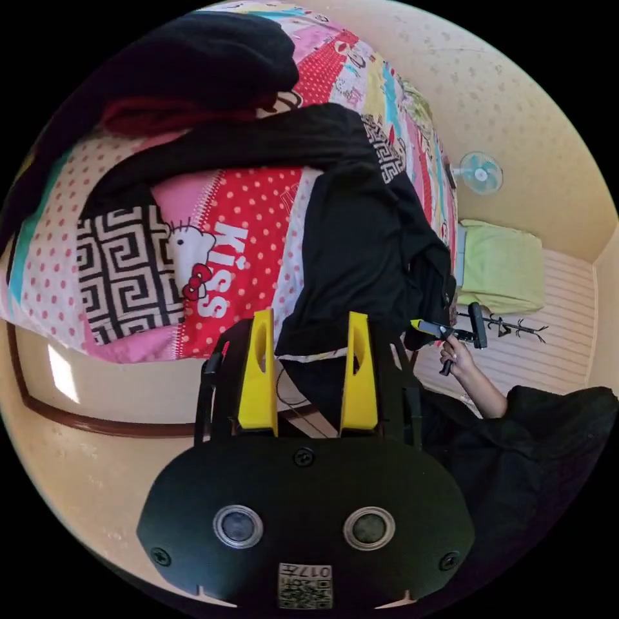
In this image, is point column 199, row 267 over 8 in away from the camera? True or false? False
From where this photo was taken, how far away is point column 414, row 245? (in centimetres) ~39.6 cm
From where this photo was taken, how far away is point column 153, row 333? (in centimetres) ~14.5 cm
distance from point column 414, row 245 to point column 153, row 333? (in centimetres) ~52.8 cm
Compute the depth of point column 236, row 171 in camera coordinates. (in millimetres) ~161 mm
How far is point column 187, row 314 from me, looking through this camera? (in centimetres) ~16.1 cm
